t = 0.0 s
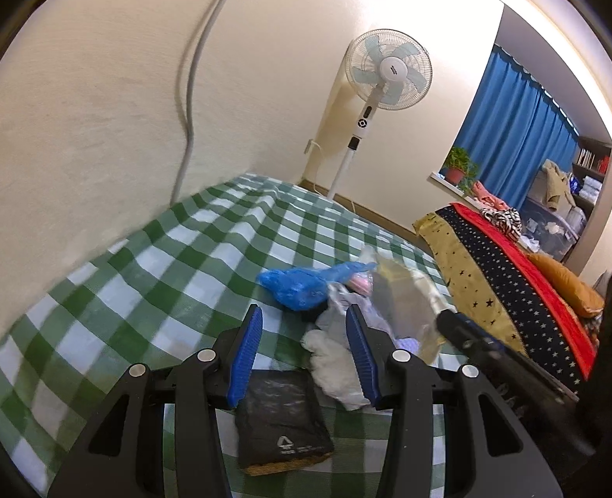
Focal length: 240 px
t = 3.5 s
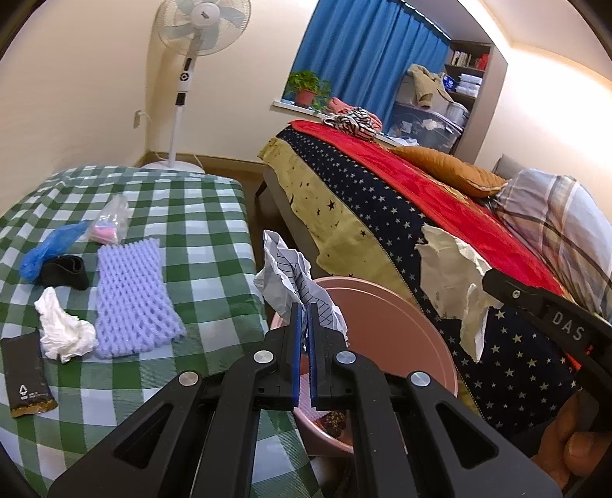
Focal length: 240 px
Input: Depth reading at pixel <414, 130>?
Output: 76.7 inches
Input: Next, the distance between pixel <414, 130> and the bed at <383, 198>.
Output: 81.4 inches
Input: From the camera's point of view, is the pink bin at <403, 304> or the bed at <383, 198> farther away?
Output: the bed
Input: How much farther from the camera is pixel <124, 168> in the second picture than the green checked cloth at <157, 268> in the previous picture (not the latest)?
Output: 6.8 inches
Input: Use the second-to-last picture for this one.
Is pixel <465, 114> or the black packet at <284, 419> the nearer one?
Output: the black packet at <284, 419>
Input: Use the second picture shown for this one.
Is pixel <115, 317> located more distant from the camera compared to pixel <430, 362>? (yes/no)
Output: no
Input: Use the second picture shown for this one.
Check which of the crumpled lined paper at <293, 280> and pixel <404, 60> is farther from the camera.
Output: pixel <404, 60>
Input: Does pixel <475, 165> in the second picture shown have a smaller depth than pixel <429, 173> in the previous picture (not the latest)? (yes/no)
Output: no
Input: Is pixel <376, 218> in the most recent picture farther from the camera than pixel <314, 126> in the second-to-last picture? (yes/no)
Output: no
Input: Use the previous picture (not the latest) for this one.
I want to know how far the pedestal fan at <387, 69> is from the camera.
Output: 32.1 inches
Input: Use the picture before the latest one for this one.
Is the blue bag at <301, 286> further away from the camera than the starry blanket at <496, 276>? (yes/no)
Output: no
